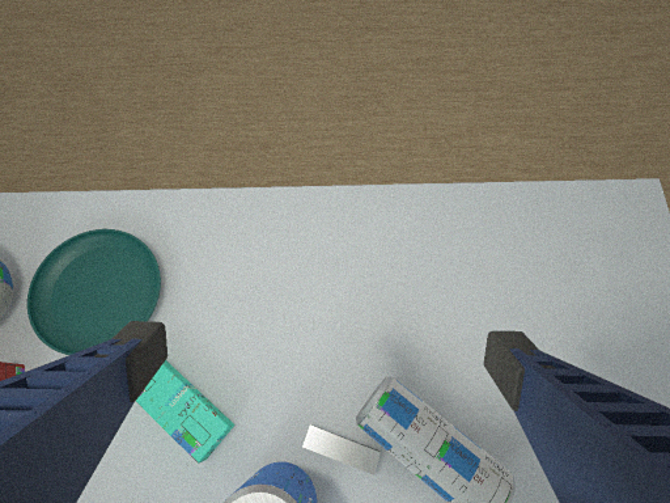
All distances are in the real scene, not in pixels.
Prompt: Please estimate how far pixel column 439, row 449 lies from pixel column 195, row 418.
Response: 21.3 centimetres.

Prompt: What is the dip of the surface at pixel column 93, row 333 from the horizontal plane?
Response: 0 deg.

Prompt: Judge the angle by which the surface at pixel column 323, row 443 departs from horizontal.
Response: 0 deg.

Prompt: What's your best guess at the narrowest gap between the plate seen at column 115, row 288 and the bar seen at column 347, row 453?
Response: 18.9 centimetres.

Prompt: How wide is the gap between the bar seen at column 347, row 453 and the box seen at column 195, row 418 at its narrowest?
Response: 6.8 centimetres.

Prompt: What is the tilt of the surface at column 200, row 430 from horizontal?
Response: 0 deg.

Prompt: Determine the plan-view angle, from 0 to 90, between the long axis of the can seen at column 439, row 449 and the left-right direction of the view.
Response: 39 deg.

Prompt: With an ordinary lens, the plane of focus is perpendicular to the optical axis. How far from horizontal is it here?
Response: 19 deg.

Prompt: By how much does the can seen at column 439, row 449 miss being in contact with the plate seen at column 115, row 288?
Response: 22.3 centimetres.

